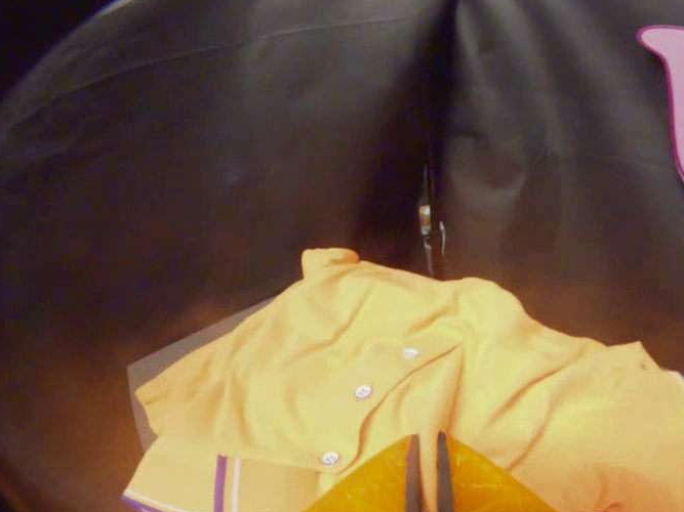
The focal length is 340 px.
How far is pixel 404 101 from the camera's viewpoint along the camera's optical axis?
508mm

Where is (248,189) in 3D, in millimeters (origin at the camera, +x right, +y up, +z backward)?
(-150, 120, -506)

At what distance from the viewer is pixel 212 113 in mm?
430

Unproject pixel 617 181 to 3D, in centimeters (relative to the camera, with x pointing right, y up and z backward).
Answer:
(32.0, 12.4, -30.1)

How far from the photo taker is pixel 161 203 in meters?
0.455

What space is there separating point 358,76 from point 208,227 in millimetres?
350

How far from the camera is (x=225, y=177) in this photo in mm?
483

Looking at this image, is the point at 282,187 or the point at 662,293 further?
the point at 282,187

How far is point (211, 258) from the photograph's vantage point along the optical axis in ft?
1.698

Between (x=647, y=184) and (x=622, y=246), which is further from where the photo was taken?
(x=622, y=246)

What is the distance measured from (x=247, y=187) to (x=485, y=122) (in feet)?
1.240

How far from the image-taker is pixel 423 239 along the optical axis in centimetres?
64.0

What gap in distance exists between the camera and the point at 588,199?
1.157ft

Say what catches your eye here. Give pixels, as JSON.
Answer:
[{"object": "orange button-up shirt", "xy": [430, 387]}]

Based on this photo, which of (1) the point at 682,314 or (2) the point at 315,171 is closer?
(1) the point at 682,314

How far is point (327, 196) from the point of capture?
21.60 inches

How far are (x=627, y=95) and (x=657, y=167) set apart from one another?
107mm

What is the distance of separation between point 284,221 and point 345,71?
29.5cm
